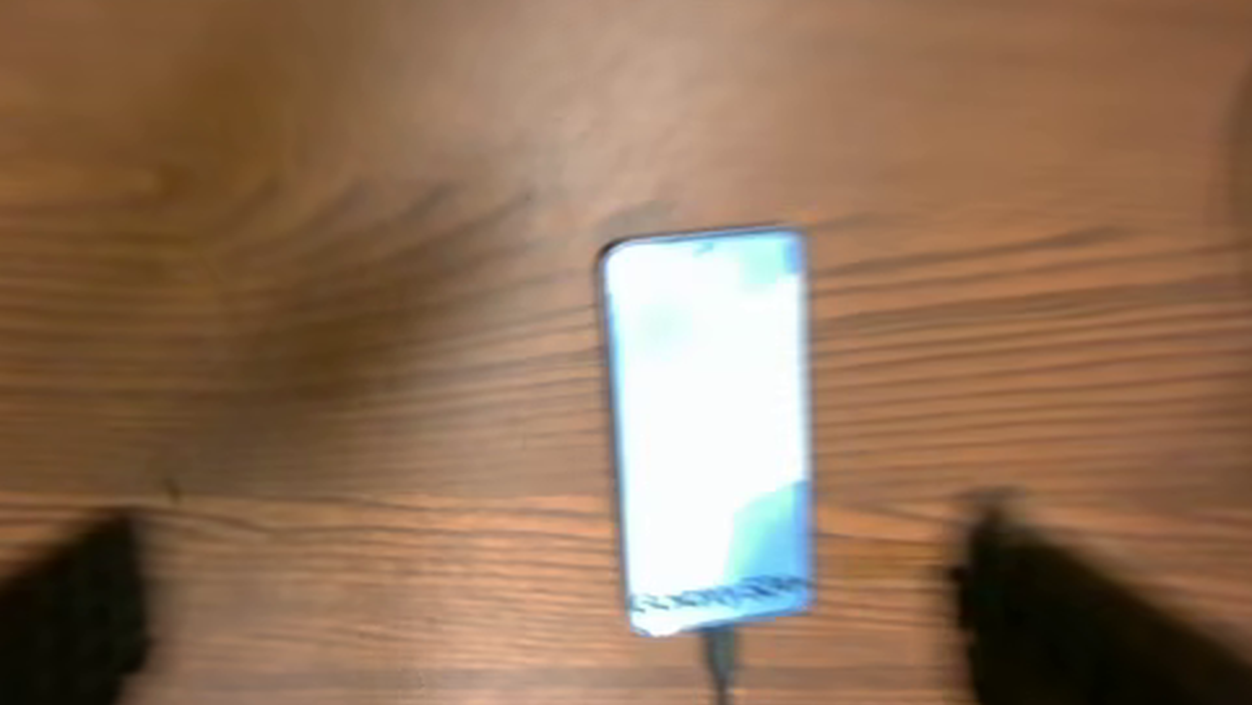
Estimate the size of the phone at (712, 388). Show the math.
Actual size ≈ 15.8 cm
Opposite edges: (700, 232), (731, 623)
Size in pixels = √((731 − 700)² + (623 − 232)²) = 392 px
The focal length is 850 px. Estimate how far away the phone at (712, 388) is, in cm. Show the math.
Distance = focal length × actual size / size in pixels = 850 × 15.8 / 392 = 34.3 cm
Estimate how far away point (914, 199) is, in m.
0.33
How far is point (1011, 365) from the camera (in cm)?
34.6
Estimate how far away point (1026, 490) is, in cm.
35.5
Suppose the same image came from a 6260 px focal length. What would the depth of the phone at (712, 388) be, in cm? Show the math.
Distance = focal length × actual size / size in pixels = 6260 × 15.8 / 392 = 252.3 cm
